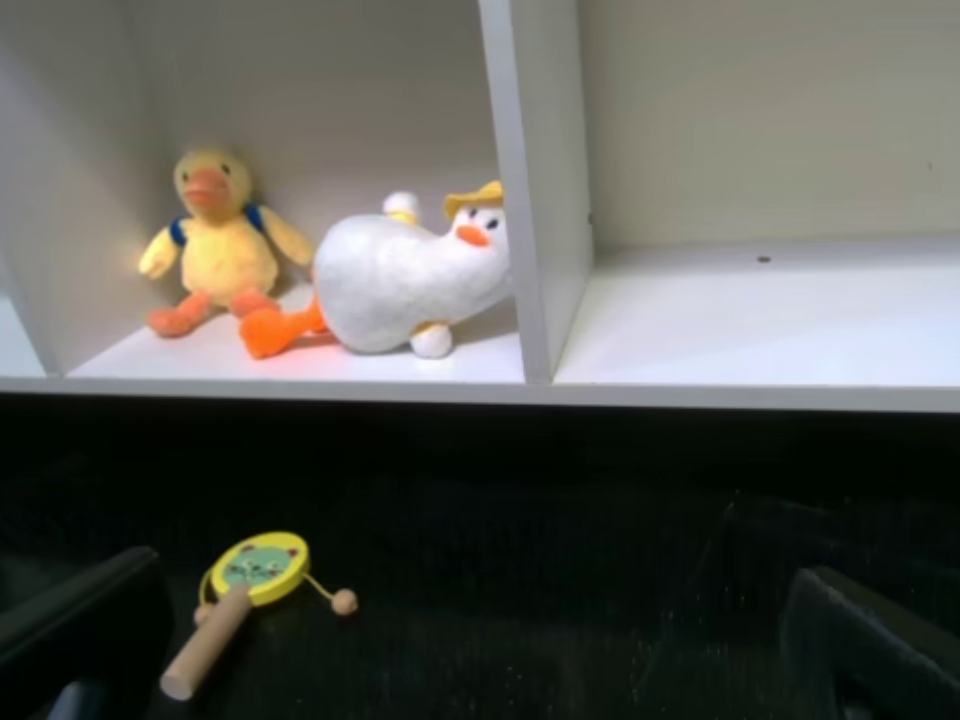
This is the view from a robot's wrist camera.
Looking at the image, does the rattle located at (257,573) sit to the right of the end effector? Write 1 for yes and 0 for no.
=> 0
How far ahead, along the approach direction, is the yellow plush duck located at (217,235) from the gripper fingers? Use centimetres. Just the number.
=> 36.8
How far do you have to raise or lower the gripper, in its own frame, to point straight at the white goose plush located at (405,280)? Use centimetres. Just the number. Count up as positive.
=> -5.2
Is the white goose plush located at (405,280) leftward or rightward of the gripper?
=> left
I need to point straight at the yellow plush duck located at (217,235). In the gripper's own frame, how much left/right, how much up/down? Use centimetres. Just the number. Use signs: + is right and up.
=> -19.3, -6.4
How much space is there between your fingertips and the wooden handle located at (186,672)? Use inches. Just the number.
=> 9.9
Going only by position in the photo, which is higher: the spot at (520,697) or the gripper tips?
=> the gripper tips
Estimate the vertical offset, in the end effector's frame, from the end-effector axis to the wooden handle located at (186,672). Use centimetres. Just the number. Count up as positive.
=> -18.1
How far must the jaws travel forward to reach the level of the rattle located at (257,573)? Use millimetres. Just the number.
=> 175
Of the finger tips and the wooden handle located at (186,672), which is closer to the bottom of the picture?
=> the wooden handle located at (186,672)
